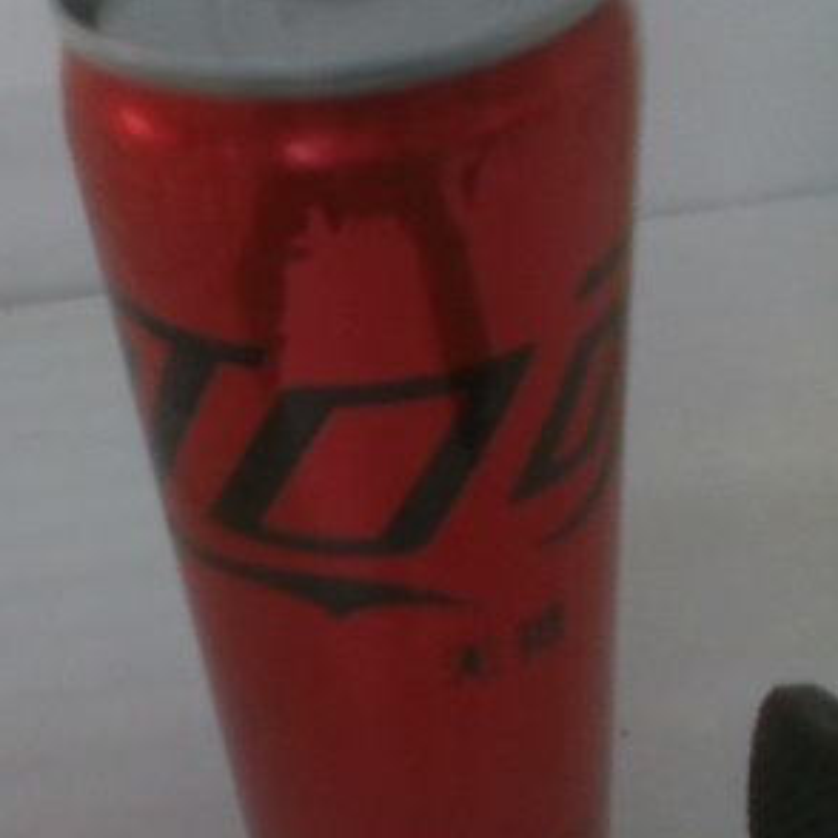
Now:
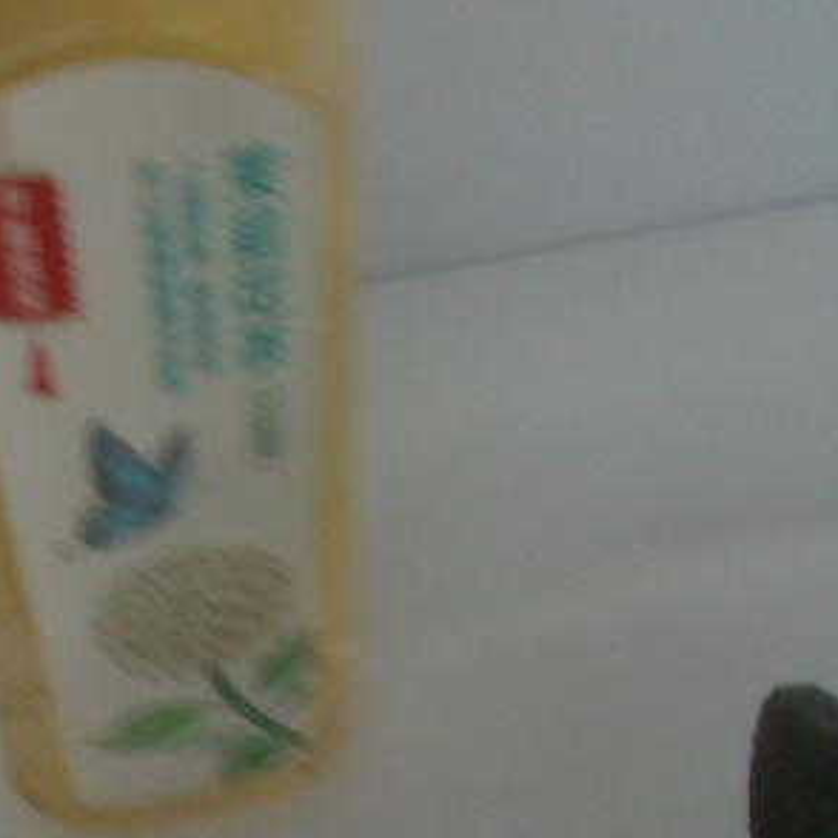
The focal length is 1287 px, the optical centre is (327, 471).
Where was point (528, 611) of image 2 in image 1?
out of view
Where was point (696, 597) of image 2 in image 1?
out of view
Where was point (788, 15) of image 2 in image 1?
out of view
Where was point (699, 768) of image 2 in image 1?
out of view
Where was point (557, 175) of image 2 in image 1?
out of view
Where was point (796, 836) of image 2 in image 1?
on the gripper
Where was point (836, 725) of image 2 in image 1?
on the gripper
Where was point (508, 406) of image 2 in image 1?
out of view
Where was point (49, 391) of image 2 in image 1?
out of view
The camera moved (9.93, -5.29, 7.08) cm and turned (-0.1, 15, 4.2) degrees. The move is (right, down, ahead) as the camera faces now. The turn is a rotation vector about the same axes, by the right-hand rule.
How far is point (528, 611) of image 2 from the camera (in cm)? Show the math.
In image 1: out of view, so can't triangulate
Estimated depth ≈ 25.4 cm
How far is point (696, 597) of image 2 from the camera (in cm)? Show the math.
In image 1: out of view, so can't triangulate
Estimated depth ≈ 25.6 cm
